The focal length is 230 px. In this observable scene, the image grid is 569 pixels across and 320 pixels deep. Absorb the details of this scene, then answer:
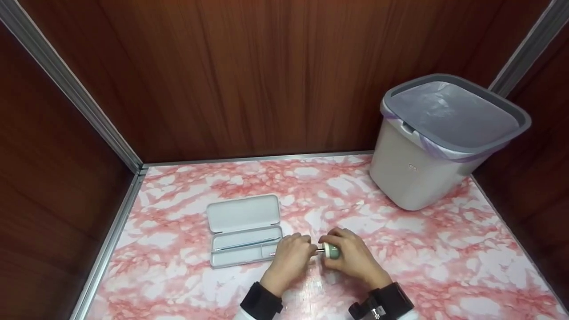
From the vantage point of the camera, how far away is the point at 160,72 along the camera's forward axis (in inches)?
24.74

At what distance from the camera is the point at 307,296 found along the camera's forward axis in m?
0.56

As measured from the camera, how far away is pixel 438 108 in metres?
0.66

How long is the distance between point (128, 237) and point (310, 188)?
565 millimetres

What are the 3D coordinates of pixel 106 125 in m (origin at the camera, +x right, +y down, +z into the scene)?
(-0.535, -0.114, 0.723)

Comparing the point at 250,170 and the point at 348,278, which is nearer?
the point at 348,278

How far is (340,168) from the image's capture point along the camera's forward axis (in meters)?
0.81

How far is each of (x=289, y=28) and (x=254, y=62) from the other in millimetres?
121

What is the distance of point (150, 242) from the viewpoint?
67.0 centimetres

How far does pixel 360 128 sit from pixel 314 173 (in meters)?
0.22

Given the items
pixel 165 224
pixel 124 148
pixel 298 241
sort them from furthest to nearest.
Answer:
pixel 124 148
pixel 165 224
pixel 298 241

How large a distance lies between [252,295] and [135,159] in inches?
26.72

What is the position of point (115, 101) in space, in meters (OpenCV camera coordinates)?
(-0.483, -0.177, 0.688)

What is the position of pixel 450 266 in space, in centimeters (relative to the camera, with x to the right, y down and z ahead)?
(43.3, 26.4, 59.5)

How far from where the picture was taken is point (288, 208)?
0.72 m

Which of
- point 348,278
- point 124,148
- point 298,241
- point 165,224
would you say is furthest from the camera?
point 124,148

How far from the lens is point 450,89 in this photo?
625 millimetres

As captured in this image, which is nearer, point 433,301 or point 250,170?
point 433,301

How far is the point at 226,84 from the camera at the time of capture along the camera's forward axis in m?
0.66

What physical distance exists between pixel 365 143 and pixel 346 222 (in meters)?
0.32

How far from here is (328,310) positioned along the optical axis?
0.55 m

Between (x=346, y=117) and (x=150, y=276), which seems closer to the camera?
(x=150, y=276)

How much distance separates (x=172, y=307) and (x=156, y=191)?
0.37 meters
